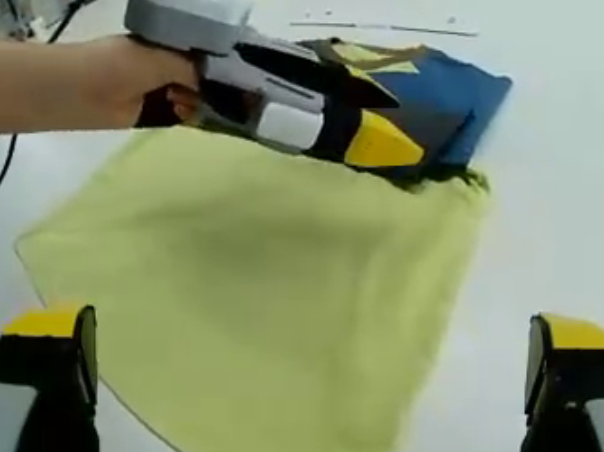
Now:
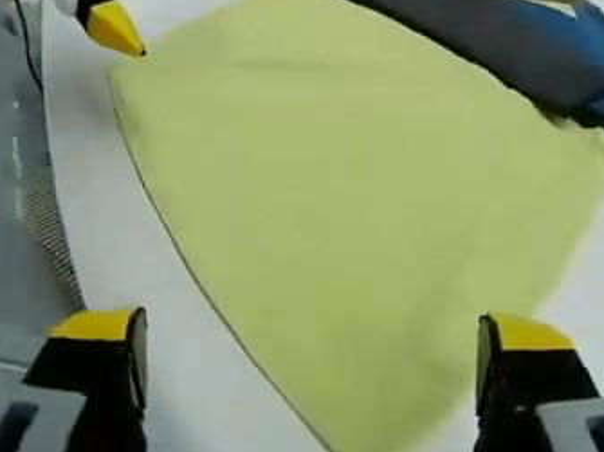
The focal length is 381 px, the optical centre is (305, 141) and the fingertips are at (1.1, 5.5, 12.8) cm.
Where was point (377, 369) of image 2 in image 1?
out of view
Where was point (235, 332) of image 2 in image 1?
out of view
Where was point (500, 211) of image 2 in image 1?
[374, 292]
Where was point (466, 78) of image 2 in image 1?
[321, 176]
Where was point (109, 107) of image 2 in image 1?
[25, 279]
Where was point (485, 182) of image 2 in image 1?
[355, 271]
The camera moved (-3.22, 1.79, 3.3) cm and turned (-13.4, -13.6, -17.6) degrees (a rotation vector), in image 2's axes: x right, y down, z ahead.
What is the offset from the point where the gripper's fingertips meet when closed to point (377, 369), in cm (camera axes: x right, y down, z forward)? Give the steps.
Match in image 1: out of view, so can't triangulate
Depth by eye ≈ 13.2 cm
Right of the camera ≈ 2.9 cm
Down from the camera ≈ 9.2 cm
From the fingertips = (right, down, depth) - fingertips = (2.9, 9.2, 13.2) - (1.1, 5.5, 12.8) = (1.8, 3.7, 0.4) cm
Between the fingers? no
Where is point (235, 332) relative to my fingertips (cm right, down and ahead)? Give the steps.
Match in image 1: out of view, so can't triangulate
Depth by eye ≈ 15.2 cm
Right of the camera ≈ -3.1 cm
Down from the camera ≈ 8.5 cm
From the fingertips = (right, down, depth) - fingertips = (-3.1, 8.5, 15.2) - (1.1, 5.5, 12.8) = (-4.2, 3.0, 2.4) cm
Between the fingers? no
